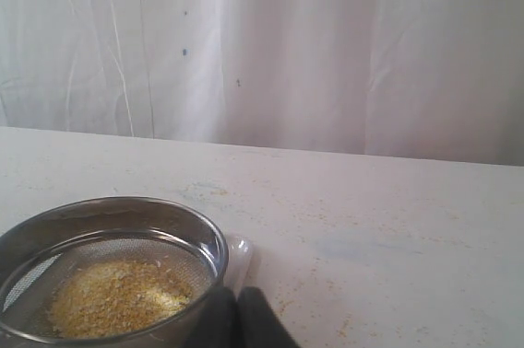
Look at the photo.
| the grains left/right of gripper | Left |
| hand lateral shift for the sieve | Left 120 mm |
